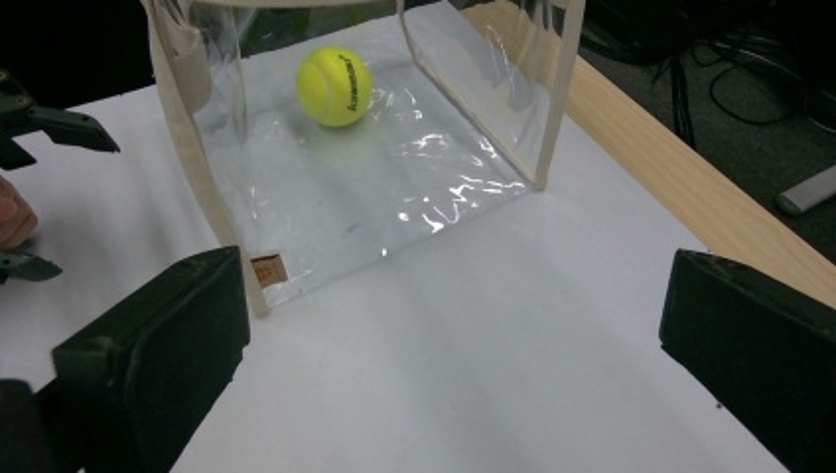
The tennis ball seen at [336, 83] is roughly 0.063 meters across.
